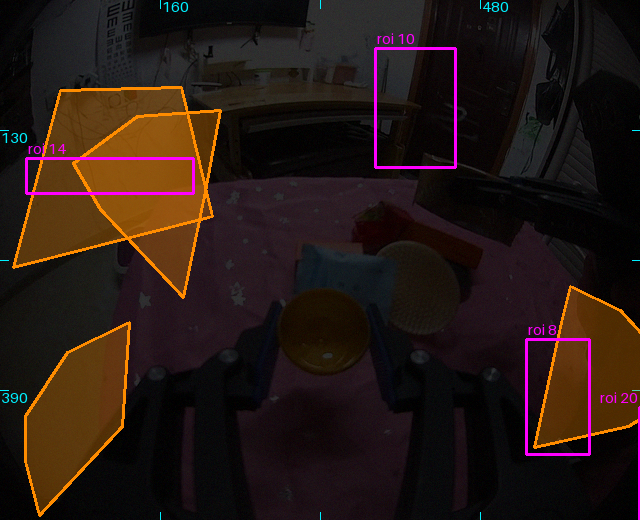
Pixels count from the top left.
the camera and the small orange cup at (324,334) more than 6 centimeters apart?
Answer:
yep
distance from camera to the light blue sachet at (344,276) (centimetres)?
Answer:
approx. 17.5 centimeters
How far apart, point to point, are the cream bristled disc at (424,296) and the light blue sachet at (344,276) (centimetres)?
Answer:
approx. 6.2 centimeters
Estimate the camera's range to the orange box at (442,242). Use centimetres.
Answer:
approx. 21.9 centimeters
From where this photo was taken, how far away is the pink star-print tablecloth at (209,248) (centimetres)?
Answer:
approx. 21.5 centimeters
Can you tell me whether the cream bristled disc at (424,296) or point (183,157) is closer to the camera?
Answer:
the cream bristled disc at (424,296)
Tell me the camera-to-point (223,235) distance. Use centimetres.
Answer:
approx. 22.9 centimeters
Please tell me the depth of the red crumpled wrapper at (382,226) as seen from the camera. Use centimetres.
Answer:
approx. 21.6 centimeters
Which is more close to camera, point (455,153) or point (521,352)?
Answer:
point (521,352)
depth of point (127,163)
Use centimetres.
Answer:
approx. 100.6 centimeters
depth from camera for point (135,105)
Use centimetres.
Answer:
approx. 83.7 centimeters
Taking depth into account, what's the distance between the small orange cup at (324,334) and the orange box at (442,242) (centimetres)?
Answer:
approx. 16.2 centimeters
